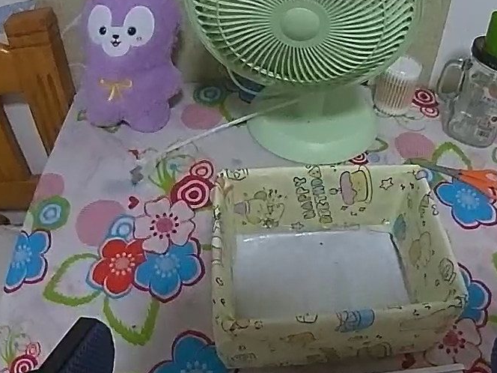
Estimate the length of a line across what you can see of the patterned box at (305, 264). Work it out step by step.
Actual size ≈ 20.0 cm
Endpoints: (210, 270), (455, 256)
Apparent size = sqrt((455 - 210)^2 + (270 - 256)^2) = 245 px
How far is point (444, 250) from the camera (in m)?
0.374
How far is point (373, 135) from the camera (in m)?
0.606
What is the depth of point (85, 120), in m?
0.593
